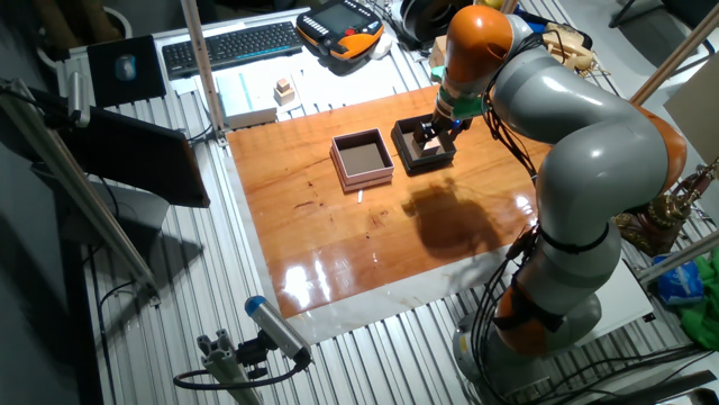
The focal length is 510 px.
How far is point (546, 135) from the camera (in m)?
0.850
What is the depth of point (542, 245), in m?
0.878
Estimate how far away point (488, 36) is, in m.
0.947
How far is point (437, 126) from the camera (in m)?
1.245
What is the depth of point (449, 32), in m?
1.004
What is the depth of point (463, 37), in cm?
96.5
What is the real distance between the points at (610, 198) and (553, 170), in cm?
8.5
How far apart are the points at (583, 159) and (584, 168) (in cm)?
1.3
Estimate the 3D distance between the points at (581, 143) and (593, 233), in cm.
14.2
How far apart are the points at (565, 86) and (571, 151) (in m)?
0.153
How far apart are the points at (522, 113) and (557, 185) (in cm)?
17.3
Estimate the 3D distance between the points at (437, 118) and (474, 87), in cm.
16.7
